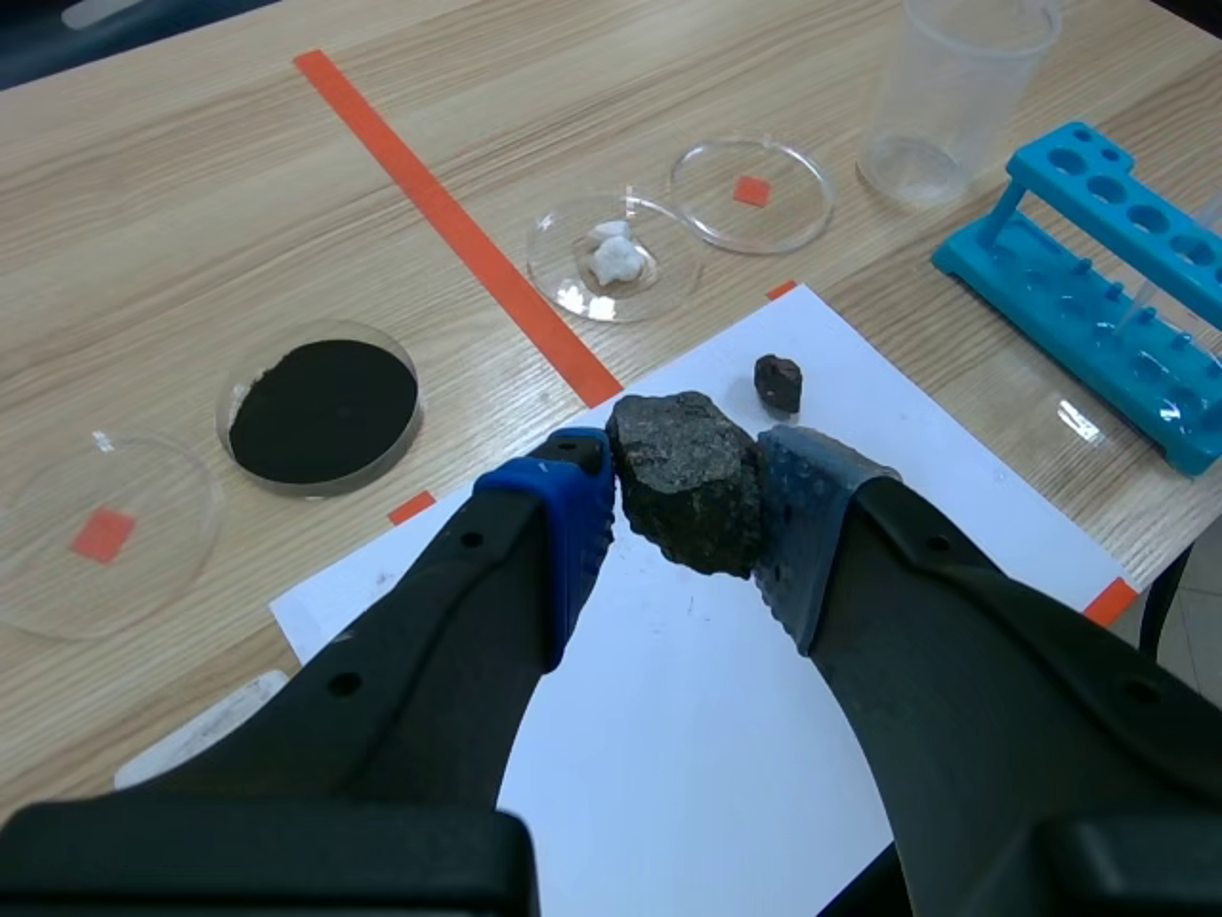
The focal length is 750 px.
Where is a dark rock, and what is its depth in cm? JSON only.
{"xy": [690, 469], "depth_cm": 14.5}
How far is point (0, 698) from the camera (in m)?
0.274
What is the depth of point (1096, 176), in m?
0.336
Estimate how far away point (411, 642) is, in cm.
8.4
